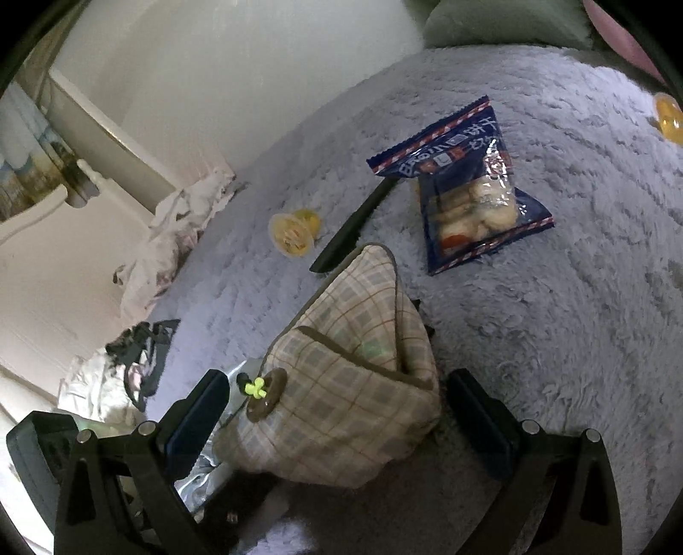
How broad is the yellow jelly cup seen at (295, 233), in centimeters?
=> 4.4 centimeters
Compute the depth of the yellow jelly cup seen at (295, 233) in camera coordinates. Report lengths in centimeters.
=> 21.4 centimeters
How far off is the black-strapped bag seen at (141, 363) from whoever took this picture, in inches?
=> 16.1 inches
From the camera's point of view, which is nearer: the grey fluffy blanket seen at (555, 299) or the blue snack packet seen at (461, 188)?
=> the grey fluffy blanket
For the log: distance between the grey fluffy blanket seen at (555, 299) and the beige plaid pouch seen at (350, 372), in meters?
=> 0.093 meters
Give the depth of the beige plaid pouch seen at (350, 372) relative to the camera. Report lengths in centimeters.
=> 9.0 centimeters
